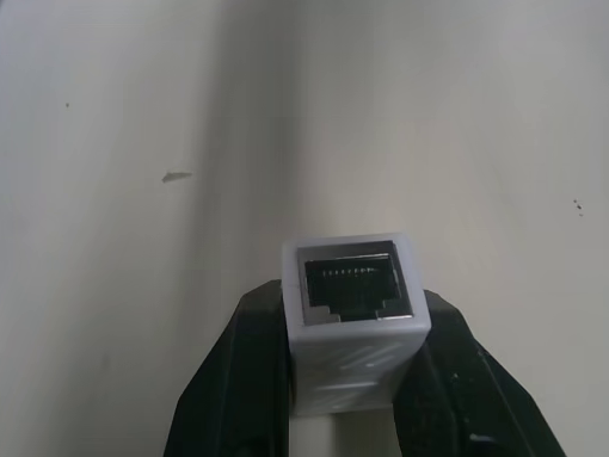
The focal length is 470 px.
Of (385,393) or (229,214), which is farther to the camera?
(229,214)

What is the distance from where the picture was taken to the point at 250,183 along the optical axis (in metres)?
0.126

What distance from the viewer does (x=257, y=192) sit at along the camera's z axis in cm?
12.5

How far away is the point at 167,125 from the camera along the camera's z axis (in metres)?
0.136

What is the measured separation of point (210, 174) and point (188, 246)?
0.023 meters

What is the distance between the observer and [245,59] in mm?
152

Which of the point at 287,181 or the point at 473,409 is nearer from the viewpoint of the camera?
the point at 473,409

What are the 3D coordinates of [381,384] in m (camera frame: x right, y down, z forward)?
(0.013, 0.027, 0.081)

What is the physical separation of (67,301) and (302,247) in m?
0.062

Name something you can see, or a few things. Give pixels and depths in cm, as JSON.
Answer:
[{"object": "white coupler", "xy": [354, 310], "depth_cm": 7.0}]

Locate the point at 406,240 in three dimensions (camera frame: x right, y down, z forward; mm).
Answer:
(17, 2, 79)

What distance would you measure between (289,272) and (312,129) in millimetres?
72

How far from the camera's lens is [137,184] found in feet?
0.407

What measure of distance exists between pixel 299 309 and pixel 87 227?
7.1 cm

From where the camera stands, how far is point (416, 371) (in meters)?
0.074

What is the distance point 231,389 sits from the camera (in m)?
0.063

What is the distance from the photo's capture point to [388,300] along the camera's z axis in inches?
2.82

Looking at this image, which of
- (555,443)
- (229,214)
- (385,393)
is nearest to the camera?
(555,443)
